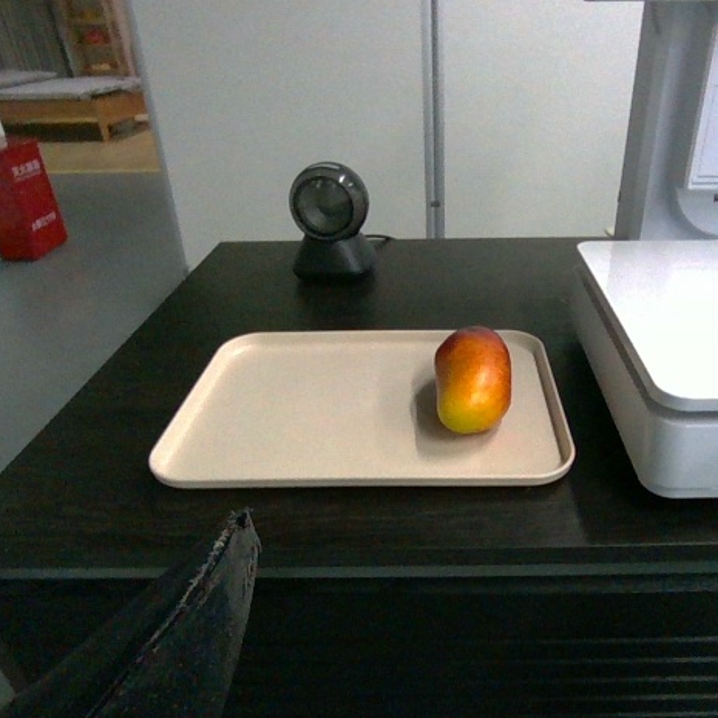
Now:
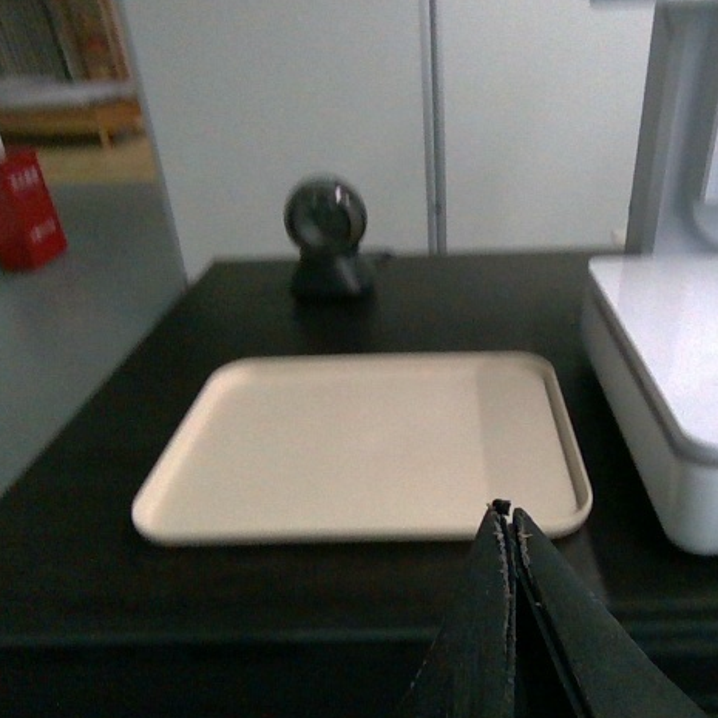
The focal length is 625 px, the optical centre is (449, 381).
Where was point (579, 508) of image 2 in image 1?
[563, 462]
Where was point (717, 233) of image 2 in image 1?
[700, 221]
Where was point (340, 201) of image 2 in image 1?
[344, 187]
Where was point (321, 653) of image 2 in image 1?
[324, 586]
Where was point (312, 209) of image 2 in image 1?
[316, 194]
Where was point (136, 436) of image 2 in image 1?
[150, 397]
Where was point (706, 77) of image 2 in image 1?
[690, 73]
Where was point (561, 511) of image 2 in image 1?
[546, 464]
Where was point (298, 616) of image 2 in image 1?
[304, 552]
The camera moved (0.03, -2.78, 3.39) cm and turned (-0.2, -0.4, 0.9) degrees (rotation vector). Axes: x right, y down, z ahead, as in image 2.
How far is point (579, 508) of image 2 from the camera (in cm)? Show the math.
In image 1: (563, 462)
Lens distortion: small
Corrected for the turn = (563, 462) rotated by (0.2, 0.4, -0.9) degrees = (569, 458)
Parallax in y = 458 - 508 = -50 px
Pixels from centre = 458 - 381 = 77 px
Depth = (focal length · move down - pixels from centre · move ahead) / parallax = (625 · (-2.78) - 77 · 3.39) / (-50) = (-1737.5 - 261.03) / (-50) = -1998.53 / (-50) = 40.0 cm
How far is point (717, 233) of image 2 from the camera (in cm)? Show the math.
In image 1: (700, 221)
Lens distortion: small
Corrected for the turn = (700, 221) rotated by (0.2, 0.4, -0.9) degrees = (703, 214)
Parallax in y = 214 - 233 = -19 px
Pixels from centre = 214 - 381 = -167 px
Depth = (focal length · move down - pixels from centre · move ahead) / parallax = (625 · (-2.78) - (-167) · 3.39) / (-19) = (-1737.5 - (-566.13)) / (-19) = -1171.37 / (-19) = 61.7 cm
